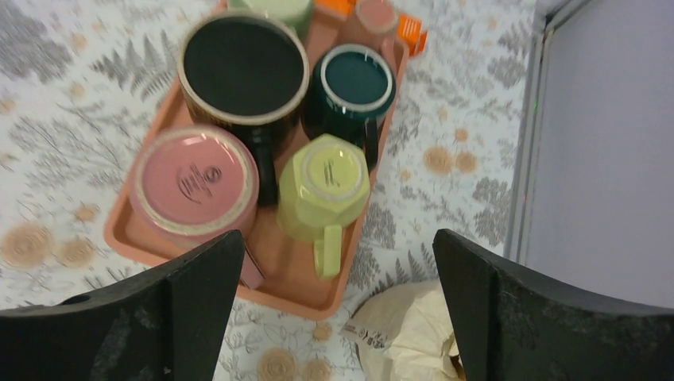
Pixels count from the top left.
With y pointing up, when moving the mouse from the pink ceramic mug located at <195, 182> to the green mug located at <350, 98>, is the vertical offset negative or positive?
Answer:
Positive.
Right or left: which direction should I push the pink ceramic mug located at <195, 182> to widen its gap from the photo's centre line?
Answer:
Left.
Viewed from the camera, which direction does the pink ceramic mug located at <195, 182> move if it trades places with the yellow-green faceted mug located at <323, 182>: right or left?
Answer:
Right.
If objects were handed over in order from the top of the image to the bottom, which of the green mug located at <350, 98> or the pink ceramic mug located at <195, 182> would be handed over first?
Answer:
The green mug.
